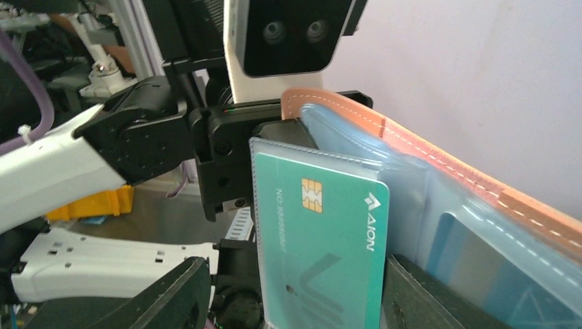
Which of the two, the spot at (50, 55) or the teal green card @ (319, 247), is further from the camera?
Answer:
the spot at (50, 55)
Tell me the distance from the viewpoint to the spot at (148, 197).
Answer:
about 0.671 meters
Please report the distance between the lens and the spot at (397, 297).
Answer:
about 0.081 meters
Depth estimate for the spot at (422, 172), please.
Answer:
about 0.076 meters
